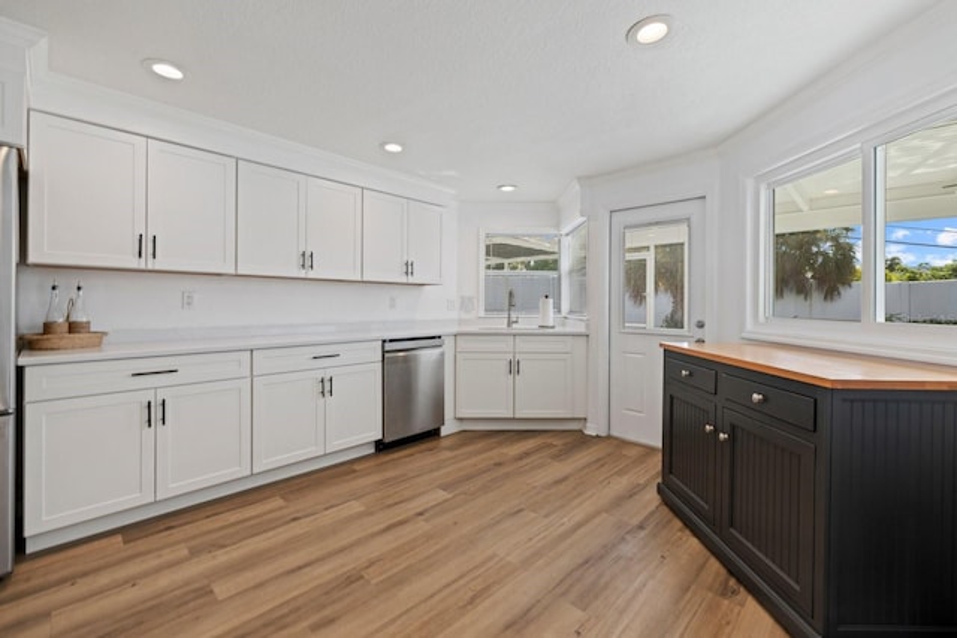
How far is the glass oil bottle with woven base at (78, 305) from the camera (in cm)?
245.1
